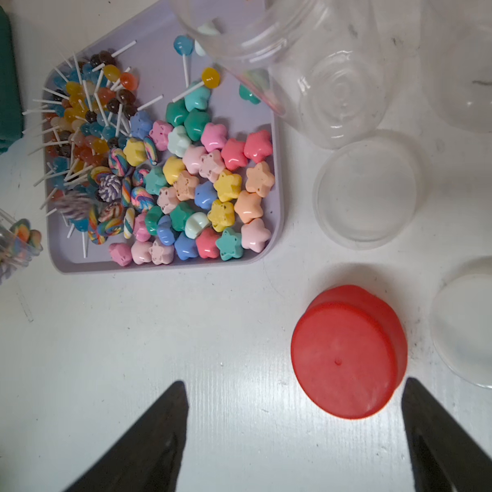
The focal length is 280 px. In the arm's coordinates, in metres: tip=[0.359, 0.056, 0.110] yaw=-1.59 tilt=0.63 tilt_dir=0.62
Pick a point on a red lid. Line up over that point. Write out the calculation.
Red lid: at (344, 358)
Where the gripper would land: (338, 337)
Gap right in the image ≈ 0.003 m
Gap up in the image ≈ -0.011 m
Image right, in the arm's axes = (cos(yaw), sin(yaw)) = (cos(-1.59), sin(-1.59)) = (-0.019, -1.000)
Image up, in the arm's axes = (-sin(yaw), cos(yaw)) = (1.000, -0.019)
Move = gap right * image right + gap up * image up = 0.003 * (-0.019, -1.000) + (-0.011) * (1.000, -0.019) = (-0.011, -0.003) m
Target = tip + move = (0.359, 0.056) + (-0.011, -0.003) = (0.348, 0.053) m
Length of the move = sqrt((-0.011)^2 + (-0.003)^2) = 0.011 m
Lined up already (within 0.02 m)? 0.011 < 0.02, so yes
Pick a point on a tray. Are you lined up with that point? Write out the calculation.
Tray: at (160, 68)
Where the gripper would land: (338, 337)
Gap right in the image ≈ -0.175 m
Gap up in the image ≈ 0.206 m
Image right, in the arm's axes = (cos(yaw), sin(yaw)) = (cos(-1.59), sin(-1.59)) = (-0.019, -1.000)
Image up, in the arm's axes = (-sin(yaw), cos(yaw)) = (1.000, -0.019)
Move = gap right * image right + gap up * image up = -0.175 * (-0.019, -1.000) + 0.206 * (1.000, -0.019) = (0.209, 0.171) m
Target = tip + move = (0.359, 0.056) + (0.209, 0.171) = (0.568, 0.227) m
Length of the move = sqrt(0.209^2 + 0.171^2) = 0.270 m
Lined up (within 0.02 m)? 0.270 >= 0.02, so no
